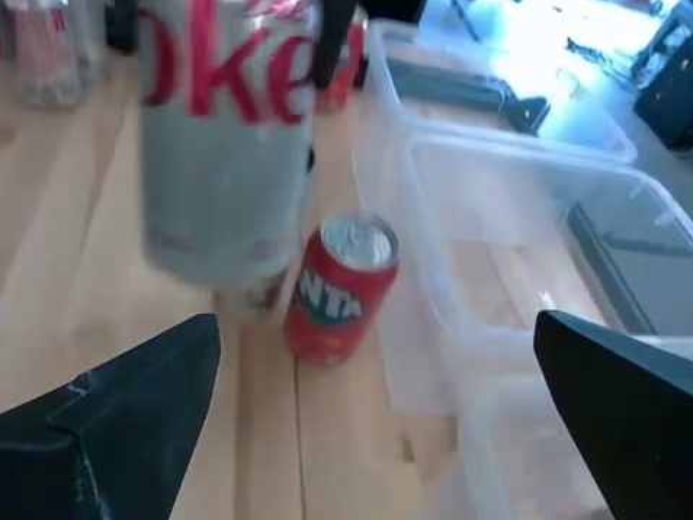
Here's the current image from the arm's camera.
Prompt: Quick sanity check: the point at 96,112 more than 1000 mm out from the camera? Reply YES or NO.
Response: NO

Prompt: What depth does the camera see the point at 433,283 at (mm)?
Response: It's 274 mm away.

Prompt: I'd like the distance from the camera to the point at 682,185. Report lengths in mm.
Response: I'd estimate 2696 mm.

